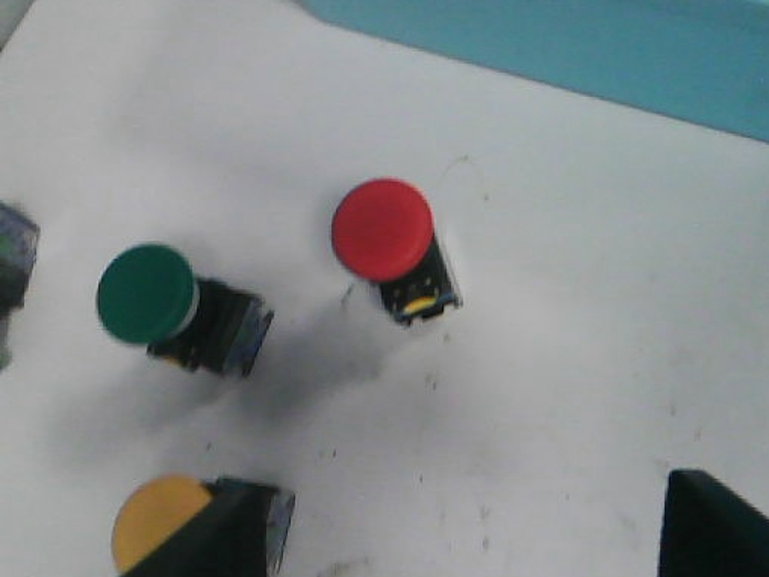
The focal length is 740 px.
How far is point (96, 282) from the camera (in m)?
0.364
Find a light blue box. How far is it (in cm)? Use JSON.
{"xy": [651, 53], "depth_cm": 29.0}
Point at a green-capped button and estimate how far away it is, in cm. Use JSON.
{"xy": [146, 291], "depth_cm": 28.0}
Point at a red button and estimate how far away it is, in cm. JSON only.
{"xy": [382, 227], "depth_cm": 27.2}
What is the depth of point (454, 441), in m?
0.322
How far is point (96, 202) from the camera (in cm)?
37.5
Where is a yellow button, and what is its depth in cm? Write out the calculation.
Position in the image: (159, 520)
Edges: (110, 549), (193, 479)
Apparent span = √((193 − 110)² + (549 − 479)²) = 109 px
Real span ≈ 3.6 cm
Depth = focal length × real span ÷ apparent span = 740 × 3.6 ÷ 109 = 24.4 cm
